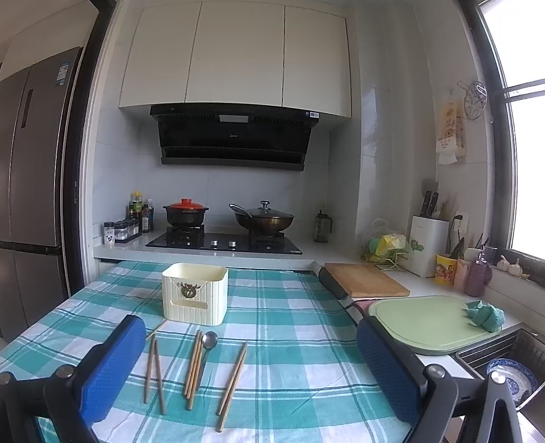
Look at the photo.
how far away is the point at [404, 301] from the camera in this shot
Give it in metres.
0.648 metres.

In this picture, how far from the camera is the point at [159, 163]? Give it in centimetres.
154.1 centimetres.

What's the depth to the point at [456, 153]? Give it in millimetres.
884 millimetres.

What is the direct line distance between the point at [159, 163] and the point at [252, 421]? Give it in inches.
62.6 inches.

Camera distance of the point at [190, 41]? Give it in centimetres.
111.8 centimetres.

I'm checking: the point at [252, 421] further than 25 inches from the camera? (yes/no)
No.

